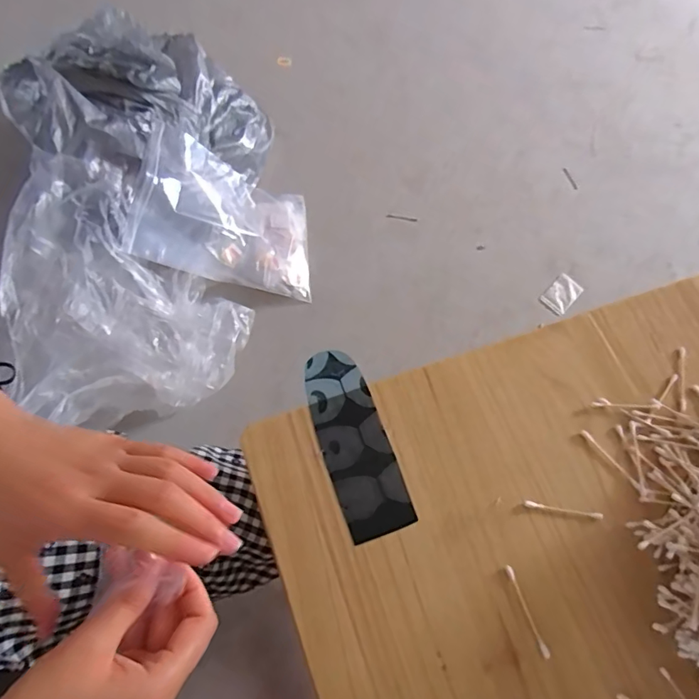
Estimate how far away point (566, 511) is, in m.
0.433
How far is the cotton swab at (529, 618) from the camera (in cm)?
39.8
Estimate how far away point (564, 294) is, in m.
1.137
